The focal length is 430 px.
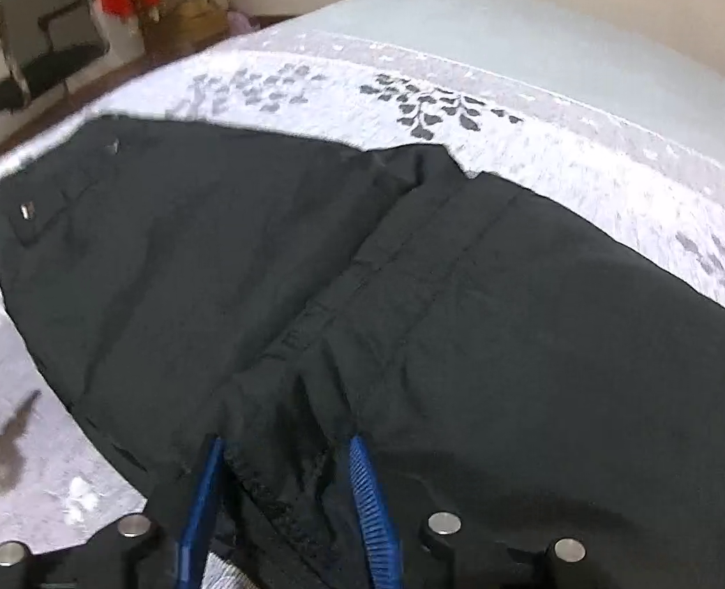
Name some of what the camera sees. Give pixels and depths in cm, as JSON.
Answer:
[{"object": "black chair", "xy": [38, 47], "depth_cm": 120.2}, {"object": "black pants", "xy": [497, 312], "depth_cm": 16.3}]

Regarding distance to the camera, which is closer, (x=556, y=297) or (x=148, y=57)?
(x=556, y=297)

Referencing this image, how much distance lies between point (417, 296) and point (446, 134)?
27.9cm

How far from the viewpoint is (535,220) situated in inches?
7.67

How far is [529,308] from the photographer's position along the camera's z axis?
0.534 ft

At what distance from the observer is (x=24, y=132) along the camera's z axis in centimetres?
144.3

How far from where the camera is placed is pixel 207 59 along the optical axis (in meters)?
0.602

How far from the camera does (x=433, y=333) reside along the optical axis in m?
0.159

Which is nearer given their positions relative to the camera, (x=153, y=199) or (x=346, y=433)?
(x=346, y=433)

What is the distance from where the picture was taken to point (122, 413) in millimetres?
157

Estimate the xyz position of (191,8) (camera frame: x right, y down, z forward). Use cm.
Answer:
(-81.3, -155.3, 178.1)

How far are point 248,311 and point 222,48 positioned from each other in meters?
0.703

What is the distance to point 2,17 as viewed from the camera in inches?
30.29

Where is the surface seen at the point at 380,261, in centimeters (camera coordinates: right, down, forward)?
(0.8, -1.4, 18.6)

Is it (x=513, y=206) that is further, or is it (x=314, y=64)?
(x=314, y=64)

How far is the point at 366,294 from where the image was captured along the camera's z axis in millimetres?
172

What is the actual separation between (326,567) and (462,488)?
0.048 m

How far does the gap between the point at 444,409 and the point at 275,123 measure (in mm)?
357
